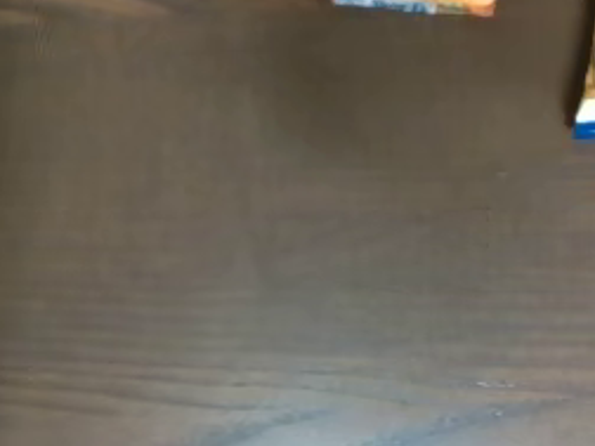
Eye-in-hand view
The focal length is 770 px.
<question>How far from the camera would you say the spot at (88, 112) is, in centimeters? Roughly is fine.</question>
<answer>36 cm</answer>
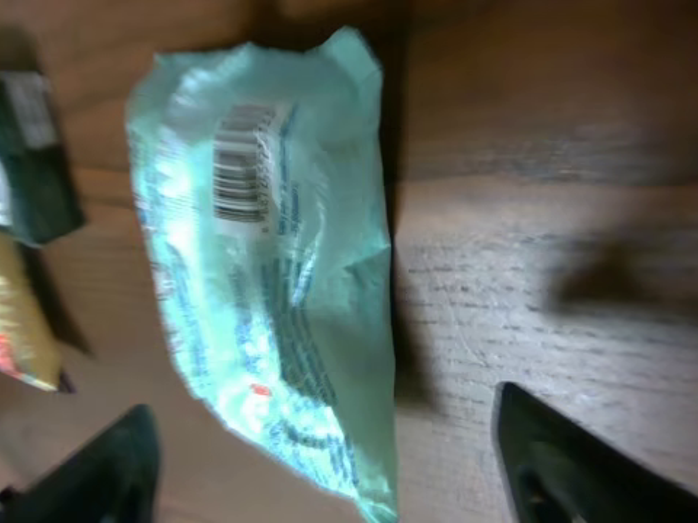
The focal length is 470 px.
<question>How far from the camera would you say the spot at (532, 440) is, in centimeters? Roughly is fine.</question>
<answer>8 cm</answer>
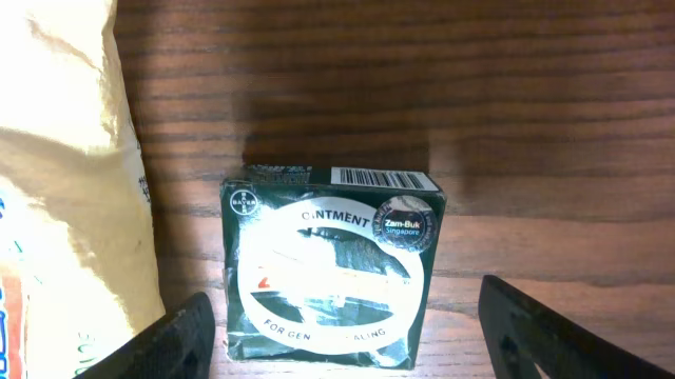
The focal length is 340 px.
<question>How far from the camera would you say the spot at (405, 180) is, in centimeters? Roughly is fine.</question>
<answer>10 cm</answer>
